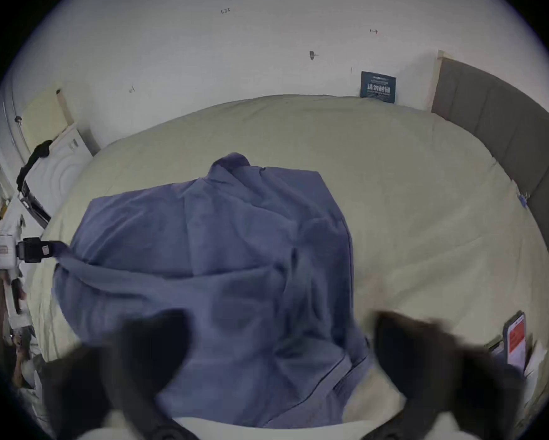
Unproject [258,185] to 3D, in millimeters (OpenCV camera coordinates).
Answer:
(-25, -54, 278)

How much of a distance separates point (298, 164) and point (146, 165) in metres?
0.418

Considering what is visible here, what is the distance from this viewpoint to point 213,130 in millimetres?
456

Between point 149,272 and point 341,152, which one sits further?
point 341,152

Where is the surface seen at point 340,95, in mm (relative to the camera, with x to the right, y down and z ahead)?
(294, -575, 658)

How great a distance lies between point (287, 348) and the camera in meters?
0.145

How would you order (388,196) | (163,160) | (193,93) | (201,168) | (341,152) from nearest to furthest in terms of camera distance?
1. (388,196)
2. (341,152)
3. (201,168)
4. (163,160)
5. (193,93)

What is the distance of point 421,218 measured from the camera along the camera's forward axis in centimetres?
18.9

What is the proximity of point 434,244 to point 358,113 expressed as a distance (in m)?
0.443

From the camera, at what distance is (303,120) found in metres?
0.412

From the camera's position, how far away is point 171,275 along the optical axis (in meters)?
0.216

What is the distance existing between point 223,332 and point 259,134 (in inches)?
15.22

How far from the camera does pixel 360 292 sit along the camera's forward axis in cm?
15.4

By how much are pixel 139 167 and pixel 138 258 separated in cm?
31.4

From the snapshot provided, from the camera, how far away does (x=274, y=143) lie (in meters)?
0.347

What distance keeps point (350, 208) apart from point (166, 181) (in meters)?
0.342

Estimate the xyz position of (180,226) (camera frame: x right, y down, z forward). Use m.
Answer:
(-0.154, 0.009, 0.268)

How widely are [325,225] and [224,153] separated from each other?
0.844ft

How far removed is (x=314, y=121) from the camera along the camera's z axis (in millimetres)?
404

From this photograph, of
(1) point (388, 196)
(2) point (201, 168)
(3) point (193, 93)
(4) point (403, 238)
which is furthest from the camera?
(3) point (193, 93)

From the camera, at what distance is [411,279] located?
14.8 centimetres

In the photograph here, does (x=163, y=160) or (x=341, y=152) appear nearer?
(x=341, y=152)

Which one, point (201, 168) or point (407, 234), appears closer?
point (407, 234)
